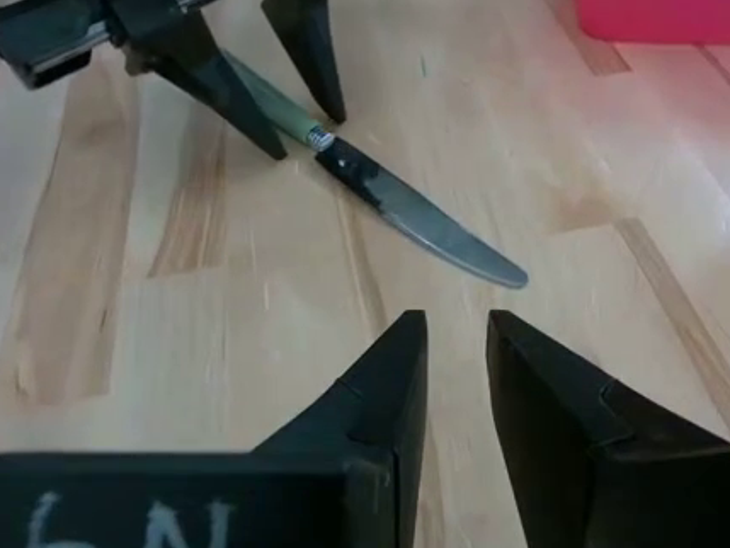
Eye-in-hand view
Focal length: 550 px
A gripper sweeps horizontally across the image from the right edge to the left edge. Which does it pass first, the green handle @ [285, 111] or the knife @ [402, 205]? The knife.
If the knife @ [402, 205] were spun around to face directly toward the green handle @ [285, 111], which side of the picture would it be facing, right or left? Left.
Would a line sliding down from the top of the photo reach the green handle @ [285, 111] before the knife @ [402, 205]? Yes.
